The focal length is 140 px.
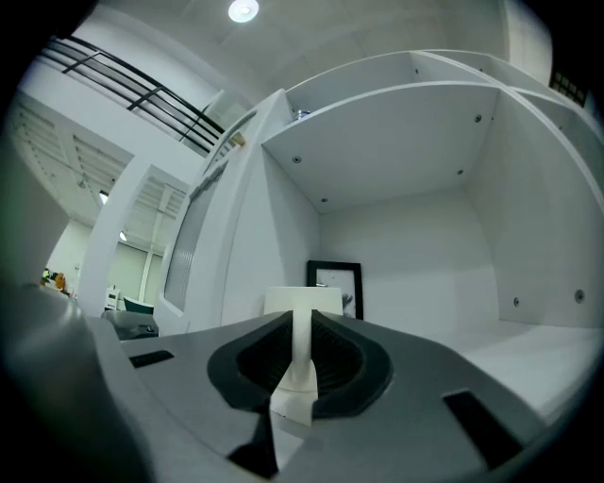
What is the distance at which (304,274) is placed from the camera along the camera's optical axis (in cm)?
25.8

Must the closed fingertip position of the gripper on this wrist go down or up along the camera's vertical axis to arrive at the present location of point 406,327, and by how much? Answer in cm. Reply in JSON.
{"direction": "down", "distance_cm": 10.7}

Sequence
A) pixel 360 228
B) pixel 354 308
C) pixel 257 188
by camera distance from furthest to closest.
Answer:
1. pixel 360 228
2. pixel 354 308
3. pixel 257 188

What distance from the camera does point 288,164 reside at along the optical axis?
23.6 cm

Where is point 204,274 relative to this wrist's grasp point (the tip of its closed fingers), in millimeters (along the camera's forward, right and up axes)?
(14, -89, 20)

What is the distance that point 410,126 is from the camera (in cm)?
14.5

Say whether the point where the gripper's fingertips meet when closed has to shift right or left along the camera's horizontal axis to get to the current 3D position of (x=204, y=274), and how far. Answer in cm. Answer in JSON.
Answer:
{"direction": "left", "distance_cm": 8.9}

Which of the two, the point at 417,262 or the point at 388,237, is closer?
the point at 417,262

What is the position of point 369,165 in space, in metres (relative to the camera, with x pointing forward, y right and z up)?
(0.225, 0.118, 0.134)

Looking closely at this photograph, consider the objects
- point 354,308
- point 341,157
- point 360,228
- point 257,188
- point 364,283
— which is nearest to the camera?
point 257,188

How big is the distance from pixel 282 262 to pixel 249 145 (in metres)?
0.186

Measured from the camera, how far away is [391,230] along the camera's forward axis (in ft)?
0.916

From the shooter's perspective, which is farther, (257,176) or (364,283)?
(364,283)

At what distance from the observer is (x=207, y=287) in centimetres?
11.2

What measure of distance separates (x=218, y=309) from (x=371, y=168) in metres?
0.304

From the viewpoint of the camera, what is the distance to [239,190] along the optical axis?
0.156m

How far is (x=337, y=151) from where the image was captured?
0.207 m

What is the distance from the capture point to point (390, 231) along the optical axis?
0.280 metres

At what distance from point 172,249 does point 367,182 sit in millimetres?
432

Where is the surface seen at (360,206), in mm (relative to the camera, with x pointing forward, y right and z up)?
(332, 142, 85)

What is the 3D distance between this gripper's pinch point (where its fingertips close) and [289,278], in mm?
108

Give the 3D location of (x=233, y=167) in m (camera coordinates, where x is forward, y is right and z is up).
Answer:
(0.182, -0.101, 0.106)

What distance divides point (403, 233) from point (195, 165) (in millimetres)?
1961

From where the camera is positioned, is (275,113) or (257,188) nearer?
(257,188)

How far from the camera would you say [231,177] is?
6.67 inches

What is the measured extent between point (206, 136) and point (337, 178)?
2282 mm

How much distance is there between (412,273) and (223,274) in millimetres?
308
